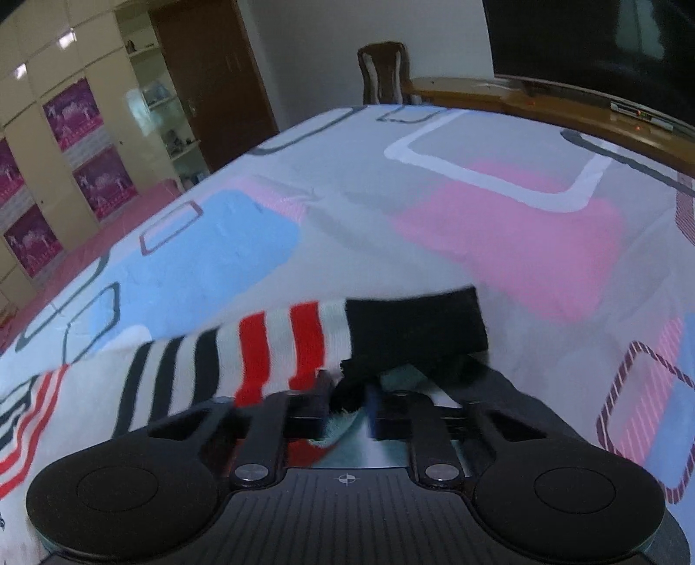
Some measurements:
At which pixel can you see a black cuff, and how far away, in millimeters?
(x=417, y=326), 148 millimeters
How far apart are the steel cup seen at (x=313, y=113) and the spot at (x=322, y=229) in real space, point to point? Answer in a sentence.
I don't see a steel cup.
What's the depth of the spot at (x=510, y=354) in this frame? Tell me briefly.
About 138 millimeters from the camera.
